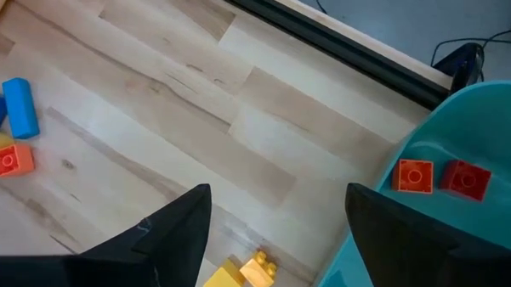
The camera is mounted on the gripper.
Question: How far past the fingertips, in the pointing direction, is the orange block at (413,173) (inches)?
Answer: 6.1 inches.

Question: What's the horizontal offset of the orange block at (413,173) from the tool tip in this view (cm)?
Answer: 14.5 centimetres right, approximately.

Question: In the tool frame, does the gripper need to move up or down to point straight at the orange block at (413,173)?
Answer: Move down.

